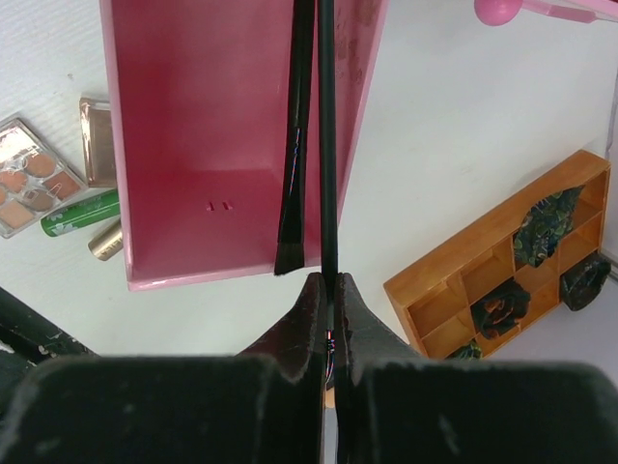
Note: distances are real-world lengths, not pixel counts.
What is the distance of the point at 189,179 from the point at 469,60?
34.8 cm

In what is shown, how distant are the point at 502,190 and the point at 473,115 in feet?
0.453

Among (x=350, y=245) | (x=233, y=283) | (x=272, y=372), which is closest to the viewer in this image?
(x=272, y=372)

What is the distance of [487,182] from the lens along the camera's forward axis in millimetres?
523

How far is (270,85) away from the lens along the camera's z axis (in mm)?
193

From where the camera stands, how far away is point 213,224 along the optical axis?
0.547 ft

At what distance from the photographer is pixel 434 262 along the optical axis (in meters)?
0.537

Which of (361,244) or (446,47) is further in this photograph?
(361,244)

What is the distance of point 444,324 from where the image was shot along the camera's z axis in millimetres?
572

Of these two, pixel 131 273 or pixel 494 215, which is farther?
pixel 494 215

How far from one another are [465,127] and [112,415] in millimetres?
487

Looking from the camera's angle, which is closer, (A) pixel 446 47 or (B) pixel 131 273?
(B) pixel 131 273

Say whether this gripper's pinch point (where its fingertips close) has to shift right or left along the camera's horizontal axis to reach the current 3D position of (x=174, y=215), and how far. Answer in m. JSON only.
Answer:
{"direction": "left", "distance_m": 0.060}

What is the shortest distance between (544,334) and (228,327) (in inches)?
20.73

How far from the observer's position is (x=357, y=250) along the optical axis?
1.630 ft

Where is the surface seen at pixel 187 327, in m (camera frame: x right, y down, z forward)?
(-0.130, 0.103, 0.460)

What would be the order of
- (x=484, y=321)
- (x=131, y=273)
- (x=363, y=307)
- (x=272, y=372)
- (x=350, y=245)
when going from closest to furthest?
1. (x=272, y=372)
2. (x=363, y=307)
3. (x=131, y=273)
4. (x=350, y=245)
5. (x=484, y=321)

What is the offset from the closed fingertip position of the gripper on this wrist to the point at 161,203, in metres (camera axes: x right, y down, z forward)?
(-0.067, -0.029, 0.022)

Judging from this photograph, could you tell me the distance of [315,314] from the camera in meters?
0.101

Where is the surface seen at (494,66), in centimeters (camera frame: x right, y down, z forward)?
(19.8, -17.6, 43.1)

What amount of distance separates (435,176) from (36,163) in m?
0.387

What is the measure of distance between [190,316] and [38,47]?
0.904 ft

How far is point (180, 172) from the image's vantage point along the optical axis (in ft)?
0.634

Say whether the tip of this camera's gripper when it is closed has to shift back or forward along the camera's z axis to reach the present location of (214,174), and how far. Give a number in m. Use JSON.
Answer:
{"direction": "forward", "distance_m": 0.049}

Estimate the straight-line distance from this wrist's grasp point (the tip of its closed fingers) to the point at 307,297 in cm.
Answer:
3.3

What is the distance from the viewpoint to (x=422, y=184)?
0.481 m

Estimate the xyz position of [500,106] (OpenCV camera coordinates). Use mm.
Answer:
(220, -143, 464)
